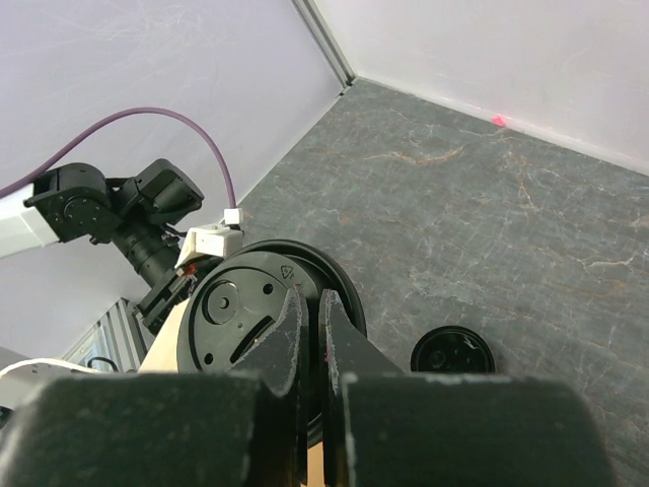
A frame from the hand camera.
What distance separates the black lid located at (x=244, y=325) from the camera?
6.6 inches
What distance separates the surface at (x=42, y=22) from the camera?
23.7 inches
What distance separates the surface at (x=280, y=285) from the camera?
6.5 inches
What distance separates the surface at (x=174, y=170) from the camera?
18.0 inches
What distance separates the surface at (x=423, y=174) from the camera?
25.0 inches
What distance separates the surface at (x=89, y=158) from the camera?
28.7 inches
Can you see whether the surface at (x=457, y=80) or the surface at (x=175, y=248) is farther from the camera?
the surface at (x=457, y=80)
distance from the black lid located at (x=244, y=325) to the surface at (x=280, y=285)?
0.9 inches
